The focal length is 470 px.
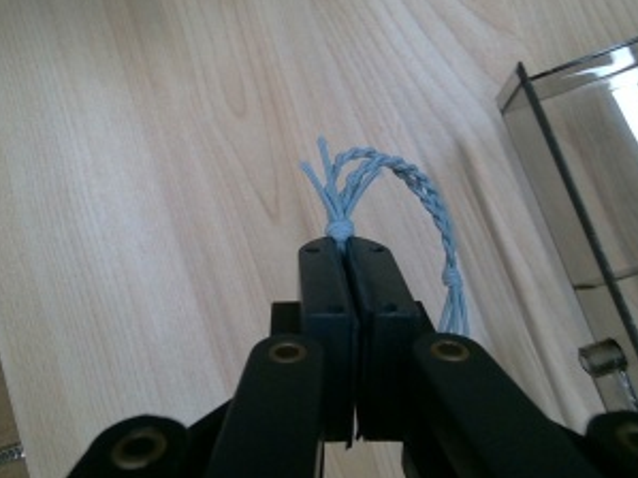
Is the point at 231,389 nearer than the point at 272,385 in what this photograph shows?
No

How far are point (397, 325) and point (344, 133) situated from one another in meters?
0.140

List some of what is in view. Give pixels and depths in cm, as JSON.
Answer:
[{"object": "bench", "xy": [118, 148], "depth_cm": 19.8}]

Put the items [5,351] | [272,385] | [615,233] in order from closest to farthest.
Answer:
[272,385] → [5,351] → [615,233]

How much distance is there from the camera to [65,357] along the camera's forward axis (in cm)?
18.2

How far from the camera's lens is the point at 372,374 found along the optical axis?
7.8 cm

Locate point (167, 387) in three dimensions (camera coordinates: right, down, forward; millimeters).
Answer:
(-61, 59, 182)

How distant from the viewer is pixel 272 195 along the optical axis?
19.8 centimetres

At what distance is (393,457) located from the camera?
0.600 feet

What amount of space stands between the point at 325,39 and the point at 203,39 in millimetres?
55

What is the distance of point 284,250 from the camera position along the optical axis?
0.194 m

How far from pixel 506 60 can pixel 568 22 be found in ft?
0.119

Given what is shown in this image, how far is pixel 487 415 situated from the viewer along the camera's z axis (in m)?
0.058

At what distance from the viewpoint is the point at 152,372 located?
18.3 cm

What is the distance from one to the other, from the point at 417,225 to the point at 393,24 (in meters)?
0.094

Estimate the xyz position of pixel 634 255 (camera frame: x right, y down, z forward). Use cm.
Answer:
(13.5, 0.7, 20.2)

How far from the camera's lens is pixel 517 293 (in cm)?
19.6
